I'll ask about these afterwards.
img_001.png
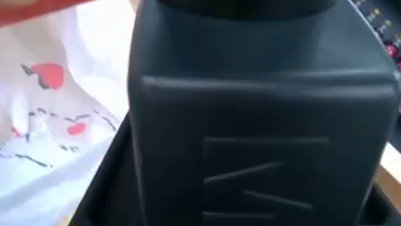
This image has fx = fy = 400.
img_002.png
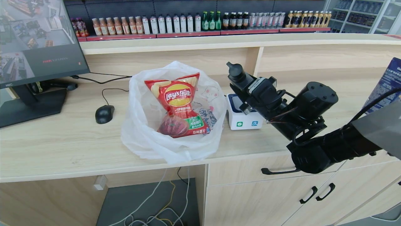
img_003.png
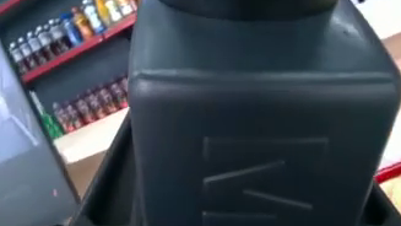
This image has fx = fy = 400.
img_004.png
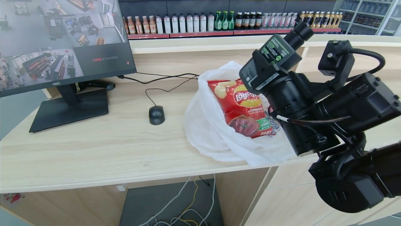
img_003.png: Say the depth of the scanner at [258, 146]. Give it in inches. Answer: 2.1
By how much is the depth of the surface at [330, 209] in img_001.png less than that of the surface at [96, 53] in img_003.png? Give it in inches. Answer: 73.0
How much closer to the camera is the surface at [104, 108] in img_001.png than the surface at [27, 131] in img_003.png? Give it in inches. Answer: 10.5
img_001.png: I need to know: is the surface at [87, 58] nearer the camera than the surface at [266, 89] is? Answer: no
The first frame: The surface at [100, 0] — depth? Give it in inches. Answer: 8.6
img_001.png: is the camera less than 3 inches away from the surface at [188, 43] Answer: yes
